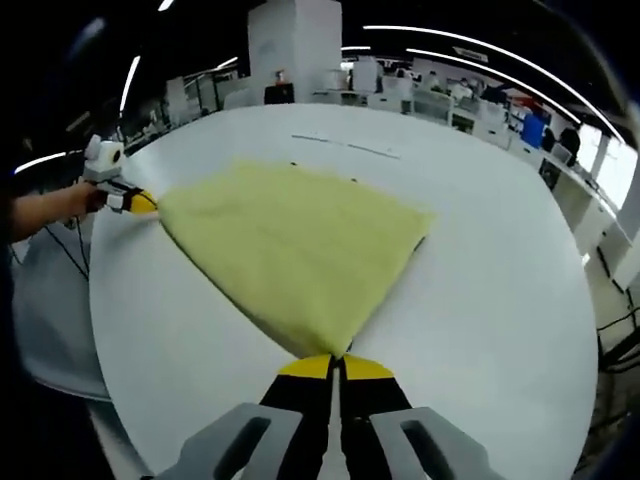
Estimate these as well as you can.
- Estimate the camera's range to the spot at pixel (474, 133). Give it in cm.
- 147.5 cm
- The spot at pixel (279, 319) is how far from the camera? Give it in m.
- 0.148 m
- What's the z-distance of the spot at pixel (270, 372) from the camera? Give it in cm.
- 12.8 cm
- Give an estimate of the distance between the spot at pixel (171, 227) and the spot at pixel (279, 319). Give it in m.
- 0.221 m
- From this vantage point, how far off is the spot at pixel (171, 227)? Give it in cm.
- 23.1 cm
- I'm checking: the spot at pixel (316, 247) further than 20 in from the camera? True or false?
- false
